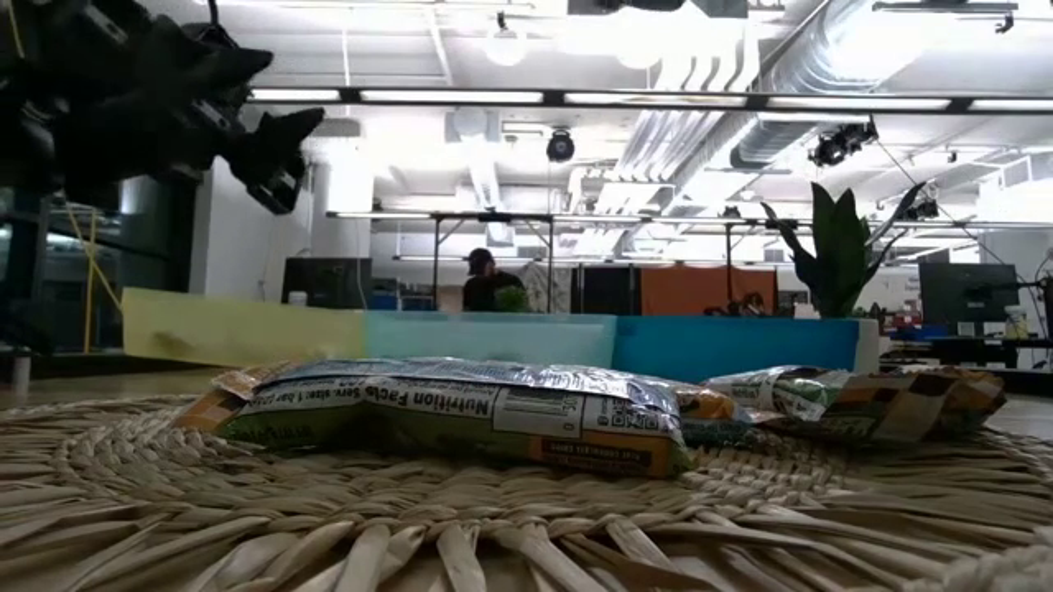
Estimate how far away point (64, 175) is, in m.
0.406
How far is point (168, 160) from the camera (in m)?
0.388
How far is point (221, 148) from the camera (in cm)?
39.5
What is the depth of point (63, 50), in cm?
29.8
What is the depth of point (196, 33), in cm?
39.4
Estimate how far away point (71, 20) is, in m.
0.298
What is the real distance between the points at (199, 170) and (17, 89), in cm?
12.6
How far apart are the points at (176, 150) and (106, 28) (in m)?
0.080
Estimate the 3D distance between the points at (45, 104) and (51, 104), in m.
0.005
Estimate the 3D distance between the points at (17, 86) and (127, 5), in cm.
11.8
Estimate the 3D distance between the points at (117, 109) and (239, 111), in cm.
8.7
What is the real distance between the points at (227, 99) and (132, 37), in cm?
9.2
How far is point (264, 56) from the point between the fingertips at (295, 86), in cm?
2.7
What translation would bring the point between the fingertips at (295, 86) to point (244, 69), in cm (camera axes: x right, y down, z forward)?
-2.2, -0.1, -2.3
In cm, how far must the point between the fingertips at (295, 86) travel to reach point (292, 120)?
3.5
